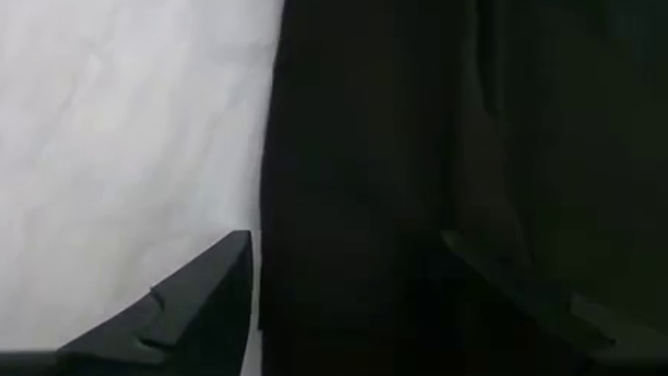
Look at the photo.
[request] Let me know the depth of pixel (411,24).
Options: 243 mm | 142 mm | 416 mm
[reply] 142 mm
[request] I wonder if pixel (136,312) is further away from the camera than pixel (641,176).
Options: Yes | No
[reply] No
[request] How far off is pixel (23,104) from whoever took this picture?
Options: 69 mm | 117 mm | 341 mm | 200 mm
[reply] 117 mm
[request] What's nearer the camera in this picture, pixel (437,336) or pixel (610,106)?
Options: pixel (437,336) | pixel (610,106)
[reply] pixel (437,336)
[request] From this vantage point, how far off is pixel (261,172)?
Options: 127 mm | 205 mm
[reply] 127 mm
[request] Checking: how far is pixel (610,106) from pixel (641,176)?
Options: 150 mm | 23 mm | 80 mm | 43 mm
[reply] 23 mm
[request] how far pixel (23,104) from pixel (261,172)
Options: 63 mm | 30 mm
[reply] 63 mm
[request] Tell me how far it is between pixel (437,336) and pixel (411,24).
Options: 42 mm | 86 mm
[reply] 86 mm
